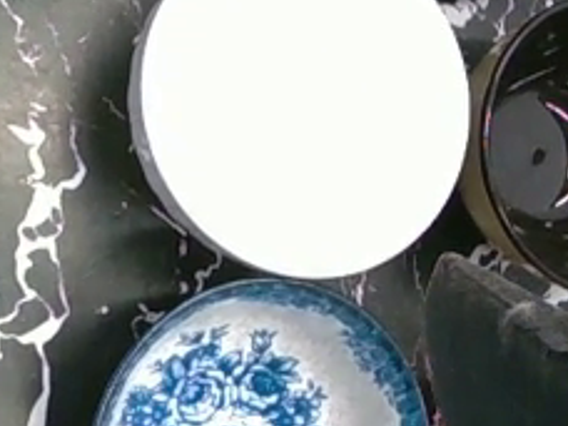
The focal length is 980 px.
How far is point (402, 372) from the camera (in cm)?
32.8
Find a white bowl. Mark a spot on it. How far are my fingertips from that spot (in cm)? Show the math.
Where the fingertips would meet: pixel (131, 263), depth ≈ 14.9 cm
White bowl: pixel (297, 83), depth ≈ 32.0 cm
Forward = object depth − fingertip depth = 32.0 − 14.9 = 17.1 cm
Right of the fingertips ≈ 5.2 cm
Down from the fingertips ≈ -3.7 cm
Straight-line distance = √(forward² + right² + down²) = √(17.1² + 5.2² + (-3.7)²) = 18.3 cm
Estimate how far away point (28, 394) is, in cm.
34.9
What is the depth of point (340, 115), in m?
0.323
